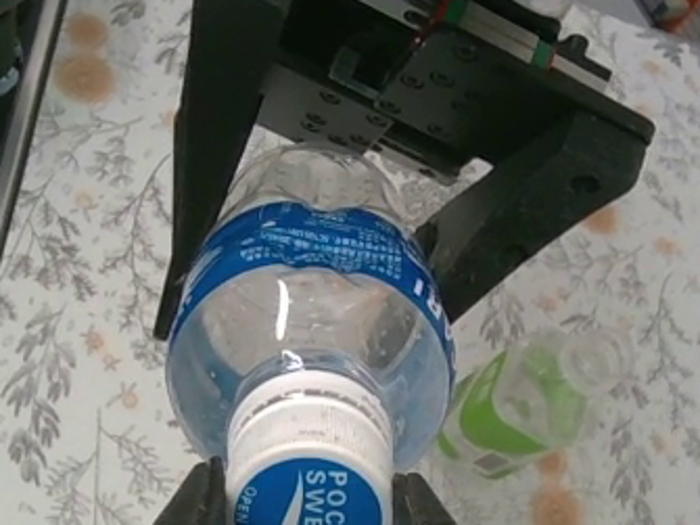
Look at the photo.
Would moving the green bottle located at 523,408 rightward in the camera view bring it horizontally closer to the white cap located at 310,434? no
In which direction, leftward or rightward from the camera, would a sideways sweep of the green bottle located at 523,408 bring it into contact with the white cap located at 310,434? leftward
